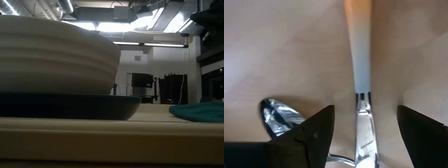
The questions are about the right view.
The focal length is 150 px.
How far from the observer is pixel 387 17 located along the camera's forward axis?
0.265ft

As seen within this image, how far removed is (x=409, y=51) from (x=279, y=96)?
0.091 meters

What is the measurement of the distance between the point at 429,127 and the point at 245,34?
112mm

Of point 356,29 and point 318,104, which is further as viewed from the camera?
point 318,104

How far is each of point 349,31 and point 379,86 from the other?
4.1cm

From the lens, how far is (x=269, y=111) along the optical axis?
114 mm

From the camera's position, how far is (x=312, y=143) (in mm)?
67

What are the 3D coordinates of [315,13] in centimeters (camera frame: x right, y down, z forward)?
(-1.1, -3.9, 8.4)

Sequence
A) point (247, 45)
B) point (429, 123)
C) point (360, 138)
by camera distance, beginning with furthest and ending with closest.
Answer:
1. point (360, 138)
2. point (247, 45)
3. point (429, 123)

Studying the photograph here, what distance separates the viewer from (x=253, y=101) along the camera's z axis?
4.44 inches

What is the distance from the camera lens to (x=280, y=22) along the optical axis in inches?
3.46

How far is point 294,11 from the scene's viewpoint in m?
0.085

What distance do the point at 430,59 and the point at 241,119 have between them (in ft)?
0.466

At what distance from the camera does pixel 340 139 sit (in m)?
0.123

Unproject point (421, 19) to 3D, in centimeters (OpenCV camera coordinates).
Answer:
(4.7, -3.5, 7.9)

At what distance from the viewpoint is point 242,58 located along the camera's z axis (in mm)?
99

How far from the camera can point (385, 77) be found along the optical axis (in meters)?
0.096

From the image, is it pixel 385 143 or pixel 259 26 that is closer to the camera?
pixel 259 26

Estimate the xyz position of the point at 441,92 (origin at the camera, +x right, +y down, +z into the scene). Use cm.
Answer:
(7.2, 0.6, 9.8)

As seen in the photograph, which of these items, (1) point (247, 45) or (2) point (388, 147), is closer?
(1) point (247, 45)

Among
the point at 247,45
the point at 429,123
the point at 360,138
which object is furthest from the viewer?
the point at 360,138

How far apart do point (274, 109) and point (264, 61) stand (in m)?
0.035
